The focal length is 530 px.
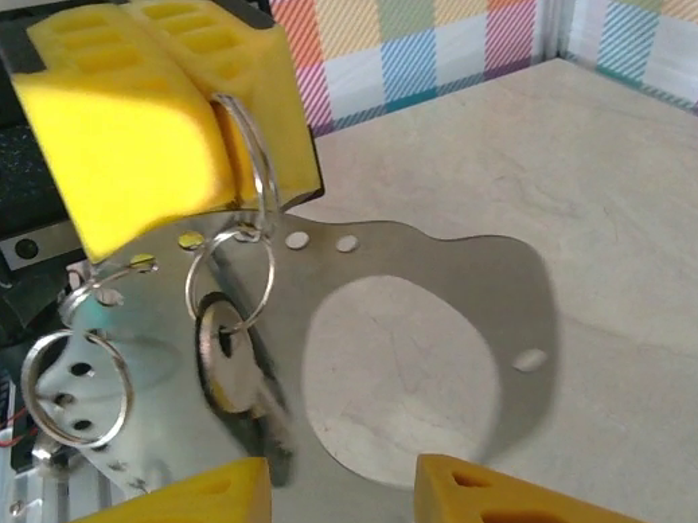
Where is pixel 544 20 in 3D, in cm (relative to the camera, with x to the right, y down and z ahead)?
(30.1, -37.1, 83.9)

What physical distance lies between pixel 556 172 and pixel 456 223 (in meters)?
0.139

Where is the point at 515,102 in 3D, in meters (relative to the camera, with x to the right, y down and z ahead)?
(0.225, -0.214, 0.730)

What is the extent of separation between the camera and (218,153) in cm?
8.0

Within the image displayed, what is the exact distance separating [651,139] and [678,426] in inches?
15.25

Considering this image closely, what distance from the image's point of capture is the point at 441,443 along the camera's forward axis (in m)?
0.366

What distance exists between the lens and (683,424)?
1.163ft

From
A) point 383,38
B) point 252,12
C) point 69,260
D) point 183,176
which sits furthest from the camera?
point 383,38

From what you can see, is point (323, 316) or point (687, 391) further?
point (323, 316)

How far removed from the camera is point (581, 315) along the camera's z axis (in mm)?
437

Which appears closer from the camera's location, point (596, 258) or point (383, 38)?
point (596, 258)

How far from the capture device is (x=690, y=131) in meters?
0.625

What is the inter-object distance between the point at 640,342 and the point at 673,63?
465mm

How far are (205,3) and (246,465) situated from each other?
0.094 m

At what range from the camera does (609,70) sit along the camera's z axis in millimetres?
793

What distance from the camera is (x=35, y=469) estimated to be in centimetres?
38.6

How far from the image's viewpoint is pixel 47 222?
0.145 meters
